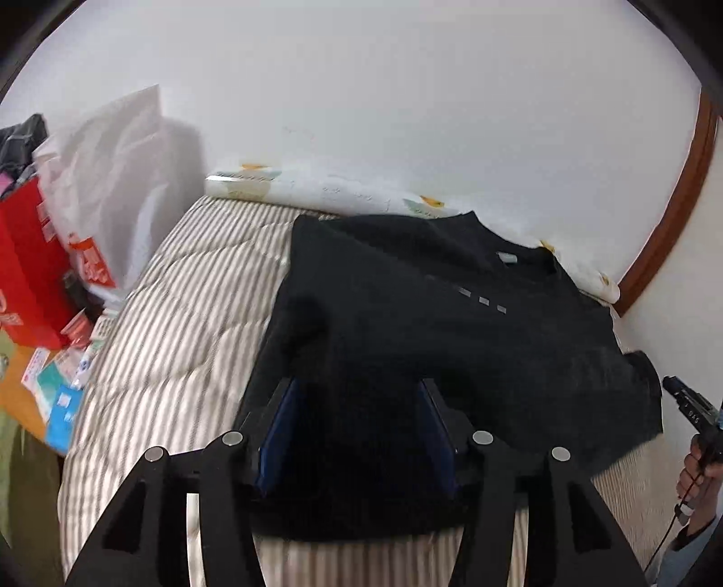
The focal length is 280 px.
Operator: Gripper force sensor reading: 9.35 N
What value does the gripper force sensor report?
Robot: 9.35 N
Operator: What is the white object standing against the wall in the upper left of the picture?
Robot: It is a white plastic bag.
Operator: Which object lies further away from the lens, the spot at (223,196) or the striped mattress at (180,325)? Answer in a sentence.
Robot: Of the spot at (223,196) and the striped mattress at (180,325), the one farther from the camera is the spot at (223,196).
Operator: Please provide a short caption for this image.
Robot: Dark garment spread on a striped mattress
Operator: How far back from the lens is the black sweatshirt at (429,325) (m)? Answer in a sentence.
Robot: Seen from the camera, the black sweatshirt at (429,325) lies at a depth of 0.216 m.
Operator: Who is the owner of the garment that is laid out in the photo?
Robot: The photo does not show who owns the garment.
